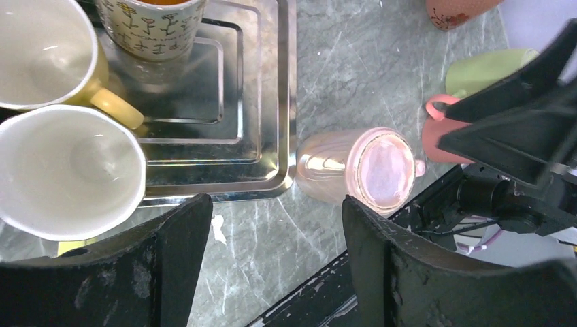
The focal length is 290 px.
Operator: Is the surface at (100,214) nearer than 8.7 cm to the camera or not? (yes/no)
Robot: No.
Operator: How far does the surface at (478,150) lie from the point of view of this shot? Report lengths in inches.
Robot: The surface at (478,150) is at a depth of 9.7 in.
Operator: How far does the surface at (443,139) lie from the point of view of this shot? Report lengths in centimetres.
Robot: In this image, the depth of the surface at (443,139) is roughly 25.8 cm.
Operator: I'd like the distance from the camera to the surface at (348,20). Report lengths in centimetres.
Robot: From the lens, the surface at (348,20) is about 38.6 cm away.
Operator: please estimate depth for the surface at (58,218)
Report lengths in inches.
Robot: The range from the camera to the surface at (58,218) is 7.0 in.
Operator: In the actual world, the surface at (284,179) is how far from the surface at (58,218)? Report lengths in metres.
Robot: The direct distance between the surface at (284,179) and the surface at (58,218) works out to 0.221 m.
